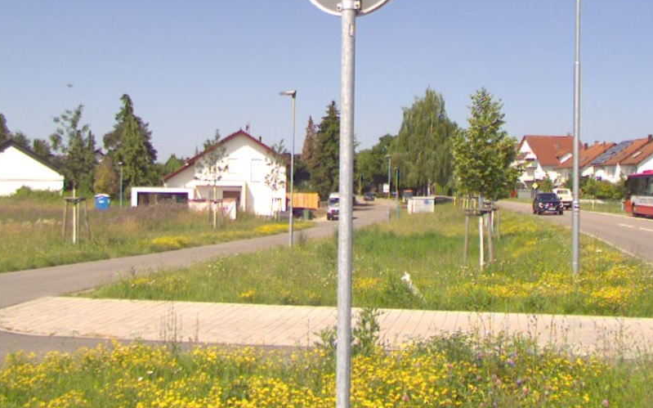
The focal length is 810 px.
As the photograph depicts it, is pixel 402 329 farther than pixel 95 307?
No

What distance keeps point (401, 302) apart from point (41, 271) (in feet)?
30.4

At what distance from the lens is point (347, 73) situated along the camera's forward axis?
3.52m

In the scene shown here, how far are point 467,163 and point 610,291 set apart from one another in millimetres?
8570

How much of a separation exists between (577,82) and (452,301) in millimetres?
5645

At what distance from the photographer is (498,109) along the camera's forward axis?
20349 millimetres

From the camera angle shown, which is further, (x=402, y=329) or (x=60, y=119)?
(x=60, y=119)

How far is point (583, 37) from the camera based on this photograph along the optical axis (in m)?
15.3

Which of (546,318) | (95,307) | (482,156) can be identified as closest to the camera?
(546,318)

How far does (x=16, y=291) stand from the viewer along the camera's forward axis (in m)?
13.4

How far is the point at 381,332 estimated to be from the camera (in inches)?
386

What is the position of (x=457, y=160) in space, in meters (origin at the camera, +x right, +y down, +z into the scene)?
(3.16, -1.02, 20.10)

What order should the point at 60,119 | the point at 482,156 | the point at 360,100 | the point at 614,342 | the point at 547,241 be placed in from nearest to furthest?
the point at 360,100 < the point at 614,342 < the point at 482,156 < the point at 60,119 < the point at 547,241

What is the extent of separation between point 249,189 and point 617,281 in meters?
67.2

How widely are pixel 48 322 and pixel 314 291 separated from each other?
3.94 meters

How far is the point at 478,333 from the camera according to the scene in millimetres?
9630

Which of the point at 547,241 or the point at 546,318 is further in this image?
the point at 547,241

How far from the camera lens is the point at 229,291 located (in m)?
13.0

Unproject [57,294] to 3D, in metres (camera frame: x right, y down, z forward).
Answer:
(-4.36, 1.41, 12.86)

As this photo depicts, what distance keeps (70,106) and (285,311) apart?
17.3m

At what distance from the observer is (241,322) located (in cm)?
1065

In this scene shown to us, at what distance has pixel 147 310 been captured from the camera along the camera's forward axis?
11.5m

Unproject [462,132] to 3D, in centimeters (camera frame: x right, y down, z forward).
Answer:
(333, -170, 2034)
